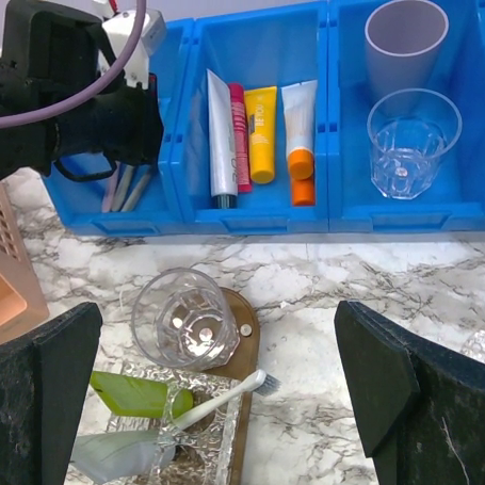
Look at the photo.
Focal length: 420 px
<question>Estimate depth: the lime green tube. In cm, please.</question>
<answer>Approximately 29.6 centimetres.</answer>
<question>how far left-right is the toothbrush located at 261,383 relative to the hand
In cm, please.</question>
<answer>2.3 centimetres to the right.</answer>
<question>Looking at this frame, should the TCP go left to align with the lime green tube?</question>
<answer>Yes.</answer>
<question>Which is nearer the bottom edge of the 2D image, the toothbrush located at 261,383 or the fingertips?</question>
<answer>The toothbrush located at 261,383.</answer>
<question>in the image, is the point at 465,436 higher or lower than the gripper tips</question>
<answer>Lower.</answer>
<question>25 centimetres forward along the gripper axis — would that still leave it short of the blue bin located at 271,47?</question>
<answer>Yes.</answer>
